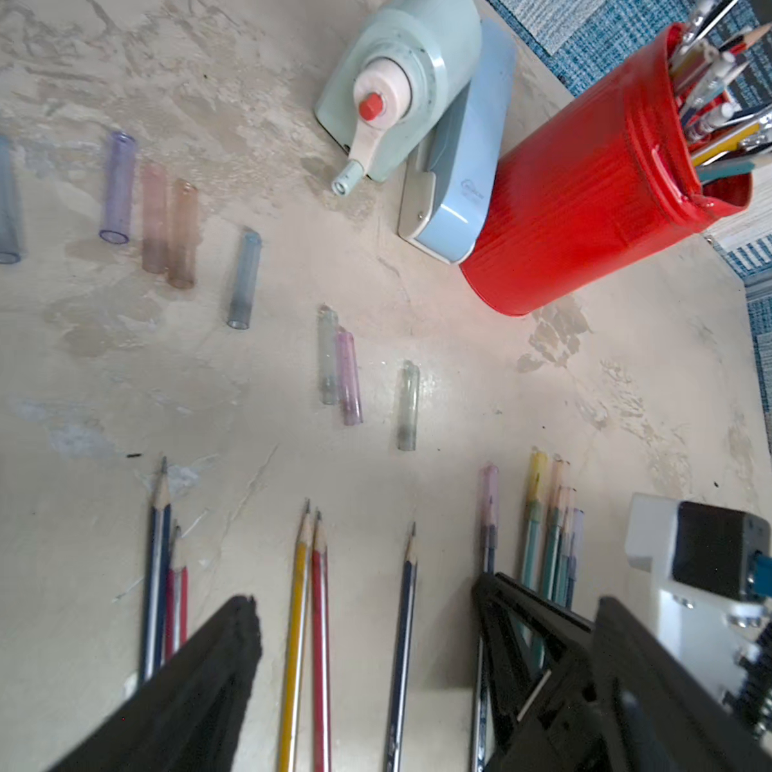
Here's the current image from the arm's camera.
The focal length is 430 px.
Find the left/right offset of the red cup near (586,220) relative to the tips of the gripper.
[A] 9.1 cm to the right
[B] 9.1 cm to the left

A

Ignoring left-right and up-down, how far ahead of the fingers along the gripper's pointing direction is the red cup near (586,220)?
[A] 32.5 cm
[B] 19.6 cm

B

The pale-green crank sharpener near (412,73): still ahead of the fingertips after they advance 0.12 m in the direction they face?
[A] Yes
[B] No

A

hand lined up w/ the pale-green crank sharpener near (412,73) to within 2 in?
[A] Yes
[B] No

B

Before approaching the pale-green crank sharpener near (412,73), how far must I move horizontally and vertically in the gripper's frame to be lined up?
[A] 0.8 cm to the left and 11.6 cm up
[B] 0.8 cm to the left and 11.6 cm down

A

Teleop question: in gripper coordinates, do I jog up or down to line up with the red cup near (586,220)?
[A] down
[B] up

B

